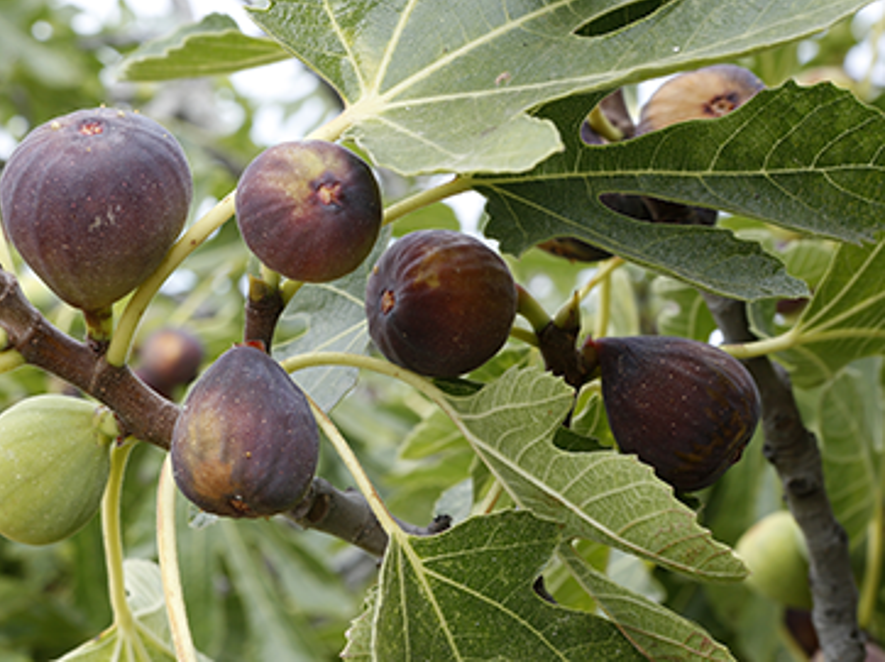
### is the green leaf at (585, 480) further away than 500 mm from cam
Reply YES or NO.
NO

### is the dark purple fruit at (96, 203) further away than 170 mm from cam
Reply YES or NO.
YES

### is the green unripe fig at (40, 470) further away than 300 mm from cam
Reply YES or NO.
YES

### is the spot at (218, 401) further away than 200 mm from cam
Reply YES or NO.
YES

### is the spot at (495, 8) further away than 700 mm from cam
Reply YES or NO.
NO

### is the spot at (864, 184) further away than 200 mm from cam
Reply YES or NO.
YES

